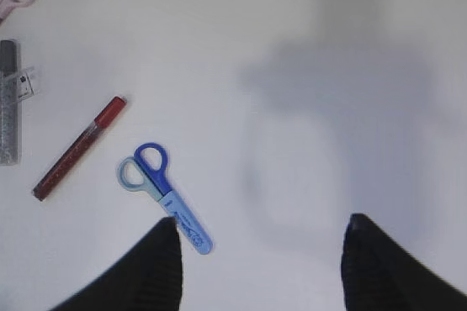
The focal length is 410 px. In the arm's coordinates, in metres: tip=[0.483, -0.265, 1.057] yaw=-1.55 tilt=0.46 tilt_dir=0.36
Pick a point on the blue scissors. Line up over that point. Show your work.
Blue scissors: at (165, 197)
Going straight down, the gripper lands at: (301, 169)
Offset right in the picture ≈ -0.131 m
Offset up in the picture ≈ -0.025 m
Picture right, in the arm's axes = (cos(yaw), sin(yaw)) = (cos(-1.55), sin(-1.55)) = (0.021, -1.000)
Picture up, in the arm's axes = (-sin(yaw), cos(yaw)) = (1.000, 0.021)
Move = offset right · picture right + offset up · picture up = -0.131 · (0.021, -1.000) + (-0.025) · (1.000, 0.021) = (-0.028, 0.130) m
New position = tip + move = (0.483, -0.265) + (-0.028, 0.130) = (0.455, -0.135) m
Distance to move = √((-0.028)² + 0.130²) = 0.133 m
Lined up before the move (within 0.02 m)? 0.133 ≥ 0.02, so no
